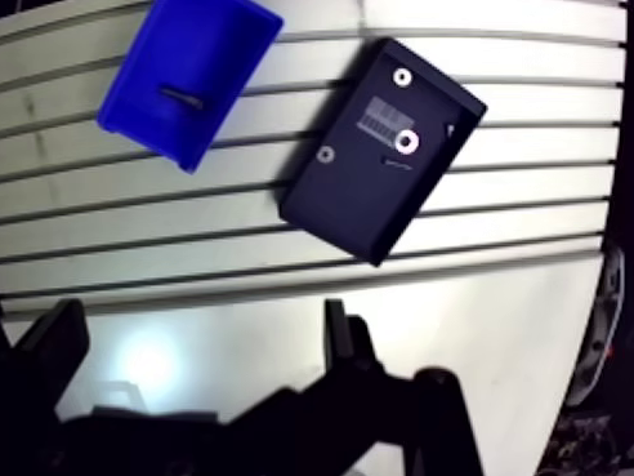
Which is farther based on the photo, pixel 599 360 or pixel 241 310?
pixel 599 360

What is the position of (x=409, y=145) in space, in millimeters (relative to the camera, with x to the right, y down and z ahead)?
(95, -96, 498)

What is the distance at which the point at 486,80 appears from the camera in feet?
1.608

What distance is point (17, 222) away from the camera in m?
0.492

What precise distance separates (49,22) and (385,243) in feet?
1.388

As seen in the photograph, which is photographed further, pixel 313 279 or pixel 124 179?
pixel 313 279

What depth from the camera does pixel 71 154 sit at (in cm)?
46.7

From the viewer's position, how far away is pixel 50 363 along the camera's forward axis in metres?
0.133

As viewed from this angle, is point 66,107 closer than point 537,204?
Yes

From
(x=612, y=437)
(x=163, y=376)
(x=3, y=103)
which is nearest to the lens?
(x=3, y=103)

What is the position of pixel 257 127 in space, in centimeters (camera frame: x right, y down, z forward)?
(-5.9, -11.0, 48.1)

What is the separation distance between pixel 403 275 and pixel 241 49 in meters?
0.312

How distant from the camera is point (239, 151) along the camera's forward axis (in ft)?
1.608

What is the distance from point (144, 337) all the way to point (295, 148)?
28.6cm

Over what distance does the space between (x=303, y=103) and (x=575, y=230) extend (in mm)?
381

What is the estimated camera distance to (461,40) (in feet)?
1.520

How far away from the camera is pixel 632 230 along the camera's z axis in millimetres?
1758

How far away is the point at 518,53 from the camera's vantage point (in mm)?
475

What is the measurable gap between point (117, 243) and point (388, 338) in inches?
13.44

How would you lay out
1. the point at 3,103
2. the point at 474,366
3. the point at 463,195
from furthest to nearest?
the point at 474,366
the point at 463,195
the point at 3,103

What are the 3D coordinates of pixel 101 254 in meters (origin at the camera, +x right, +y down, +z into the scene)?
(-0.243, 0.018, 0.521)

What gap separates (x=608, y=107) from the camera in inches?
20.09

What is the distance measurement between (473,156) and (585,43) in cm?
20.2
